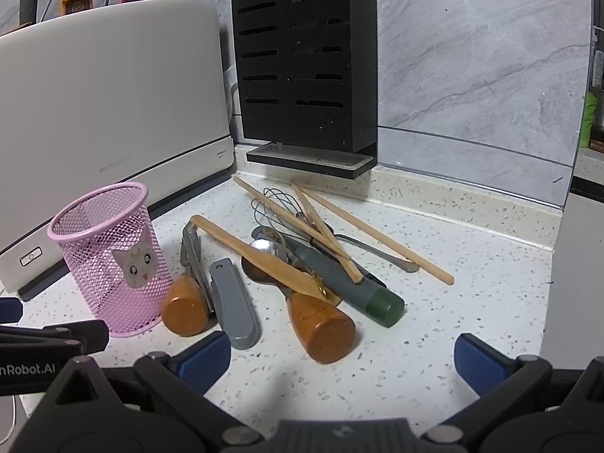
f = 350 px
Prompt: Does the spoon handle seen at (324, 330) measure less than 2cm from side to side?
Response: no

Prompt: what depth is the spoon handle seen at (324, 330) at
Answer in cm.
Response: approximately 20.6cm

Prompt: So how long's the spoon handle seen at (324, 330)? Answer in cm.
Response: approximately 5.1cm

